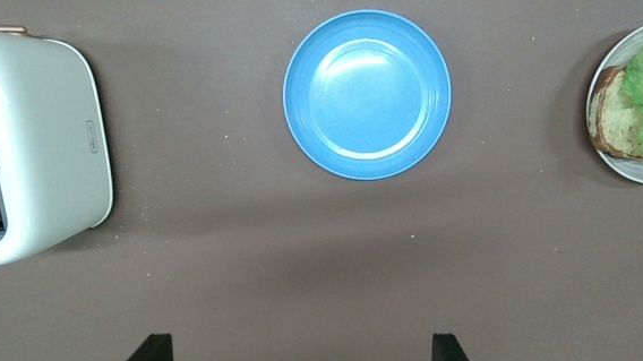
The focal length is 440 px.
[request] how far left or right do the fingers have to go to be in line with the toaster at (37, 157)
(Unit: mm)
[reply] 269 millimetres to the left
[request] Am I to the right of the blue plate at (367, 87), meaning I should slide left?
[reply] no
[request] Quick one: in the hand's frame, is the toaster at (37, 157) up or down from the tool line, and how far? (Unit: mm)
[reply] 58 millimetres up
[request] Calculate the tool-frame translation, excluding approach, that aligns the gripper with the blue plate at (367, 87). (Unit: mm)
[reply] 53 millimetres to the right, then 138 millimetres up
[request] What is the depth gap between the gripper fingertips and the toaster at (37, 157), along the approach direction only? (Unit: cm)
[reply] roughly 25.4 centimetres
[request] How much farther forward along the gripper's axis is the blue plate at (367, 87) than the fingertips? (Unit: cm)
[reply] roughly 38.1 centimetres
